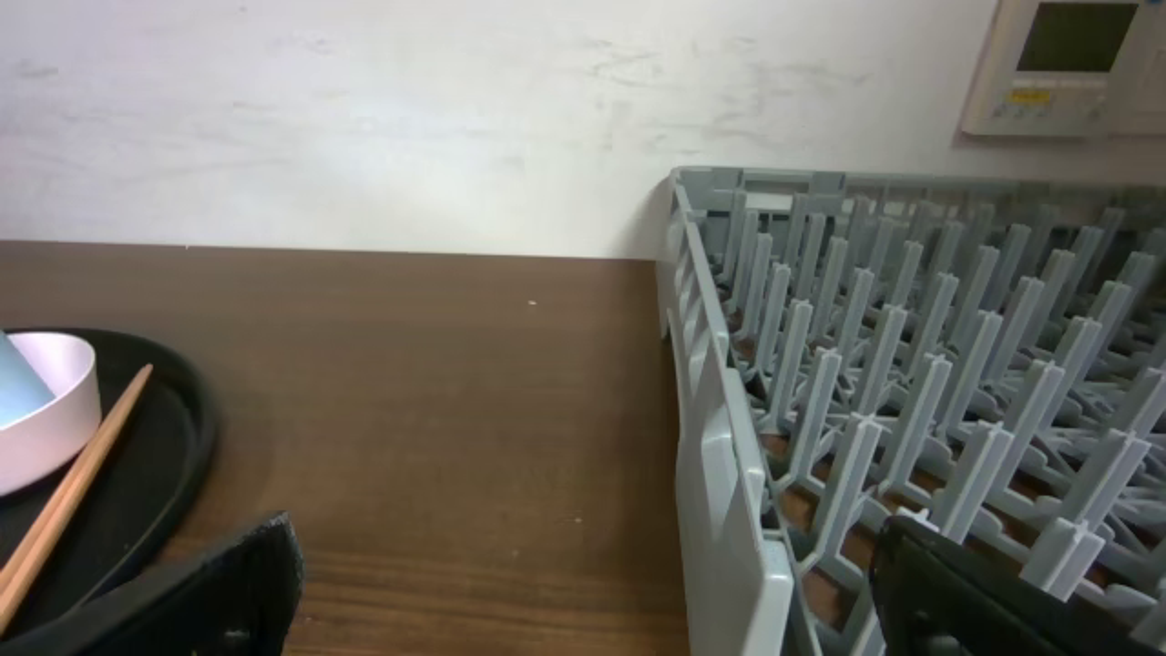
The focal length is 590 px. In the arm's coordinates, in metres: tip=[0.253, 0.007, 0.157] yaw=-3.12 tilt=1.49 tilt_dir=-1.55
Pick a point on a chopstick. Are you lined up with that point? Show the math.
Chopstick: at (42, 536)
Spot straight below the gripper: below the picture
Error right in the picture: about -0.254 m
Error up in the picture: about 0.130 m
Picture right, in the arm's axes = (cos(yaw), sin(yaw)) = (cos(-3.12), sin(-3.12)) = (-1.000, -0.022)
Picture up, in the arm's axes = (-sin(yaw), cos(yaw)) = (0.022, -1.000)
Move = error right * picture right + error up * picture up = -0.254 * (-1.000, -0.022) + 0.130 * (0.022, -1.000) = (0.257, -0.124) m
Goal = tip + move = (0.253, 0.007) + (0.257, -0.124) = (0.510, -0.117) m
Distance to move = sqrt(0.257^2 + (-0.124)^2) = 0.285 m
Lined up (within 0.02 m)? 0.285 >= 0.02, so no
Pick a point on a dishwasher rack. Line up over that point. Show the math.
Dishwasher rack: at (857, 292)
Spot straight below the gripper: below the picture
Error right in the picture: about 0.178 m
Error up in the picture: about 0.272 m
Picture right, in the arm's axes = (cos(yaw), sin(yaw)) = (cos(-3.12), sin(-3.12)) = (-1.000, -0.022)
Picture up, in the arm's axes = (-sin(yaw), cos(yaw)) = (0.022, -1.000)
Move = error right * picture right + error up * picture up = 0.178 * (-1.000, -0.022) + 0.272 * (0.022, -1.000) = (-0.172, -0.276) m
Goal = tip + move = (0.253, 0.007) + (-0.172, -0.276) = (0.081, -0.269) m
Distance to move = sqrt((-0.172)^2 + (-0.276)^2) = 0.325 m
Lined up to begin with (within 0.02 m)? 0.325 >= 0.02, so no
